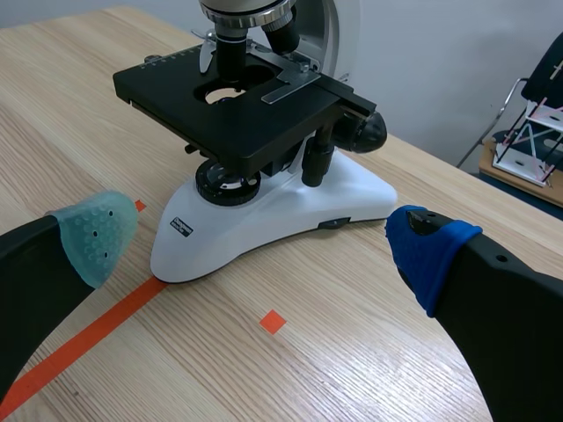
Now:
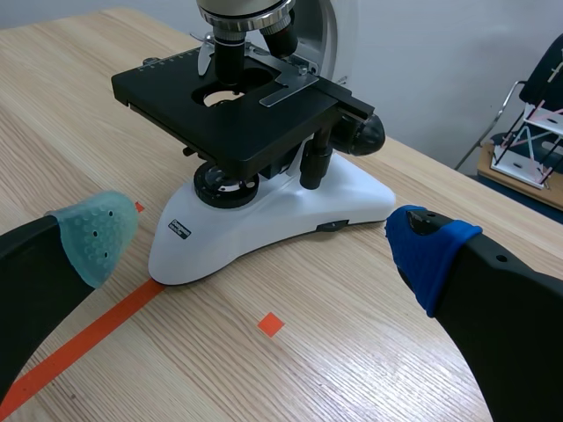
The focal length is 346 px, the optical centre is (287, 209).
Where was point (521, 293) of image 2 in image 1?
on the gripper
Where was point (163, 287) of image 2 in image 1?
[165, 284]
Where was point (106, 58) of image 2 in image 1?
[108, 56]
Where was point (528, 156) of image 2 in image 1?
[530, 153]
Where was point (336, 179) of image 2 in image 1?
[338, 177]
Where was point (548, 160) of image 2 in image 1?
[550, 158]
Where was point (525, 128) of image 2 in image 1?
[527, 126]
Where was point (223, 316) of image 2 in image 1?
[225, 313]
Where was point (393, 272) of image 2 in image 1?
[395, 270]
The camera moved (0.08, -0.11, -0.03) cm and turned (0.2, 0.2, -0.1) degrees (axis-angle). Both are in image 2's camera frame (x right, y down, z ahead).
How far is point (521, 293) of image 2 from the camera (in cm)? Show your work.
Same point in image 1: it moves with the camera, so can't triangulate
Estimated depth ≈ 7.0 cm
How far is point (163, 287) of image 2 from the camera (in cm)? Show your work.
Same point in image 1: (165, 284)
Lens distortion: small
Corrected for the turn = (165, 284) rotated by (-0.2, -0.2, 0.1) degrees = (163, 285)
Parallax in y = 285 − 287 = -2 px, too small to triangulate
Estimated depth ≈ 34.9 cm
